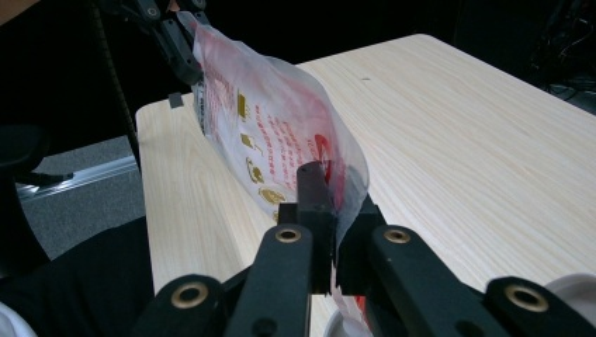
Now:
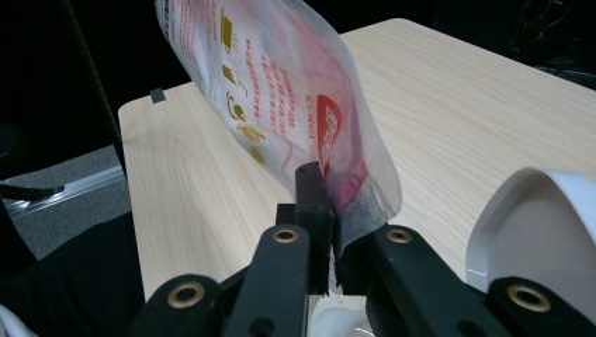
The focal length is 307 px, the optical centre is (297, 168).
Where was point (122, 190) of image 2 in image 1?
[130, 182]
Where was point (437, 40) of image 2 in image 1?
[462, 61]
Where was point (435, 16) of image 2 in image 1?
[455, 27]
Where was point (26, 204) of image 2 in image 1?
[35, 189]
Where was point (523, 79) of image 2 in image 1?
[550, 111]
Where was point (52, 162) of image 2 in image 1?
[63, 149]
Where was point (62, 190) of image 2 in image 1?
[71, 177]
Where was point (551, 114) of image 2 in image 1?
[579, 152]
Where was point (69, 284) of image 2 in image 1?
[80, 291]
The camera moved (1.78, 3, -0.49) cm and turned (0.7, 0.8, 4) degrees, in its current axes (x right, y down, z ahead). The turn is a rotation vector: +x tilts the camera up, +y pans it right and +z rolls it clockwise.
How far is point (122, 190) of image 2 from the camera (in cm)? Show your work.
In image 1: (130, 182)
Lens distortion: small
Corrected for the turn = (130, 182) rotated by (-0.7, -0.8, -4) degrees = (126, 198)
Shift in y = 198 - 190 = 8 px, too small to triangulate
Estimated depth ≈ 120.4 cm
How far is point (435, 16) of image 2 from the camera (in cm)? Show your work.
In image 1: (455, 27)
Lens distortion: small
Corrected for the turn = (455, 27) rotated by (-0.7, -0.8, -4) degrees = (439, 22)
Shift in y = 22 - 16 = 6 px, too small to triangulate
Estimated depth ≈ 137.4 cm
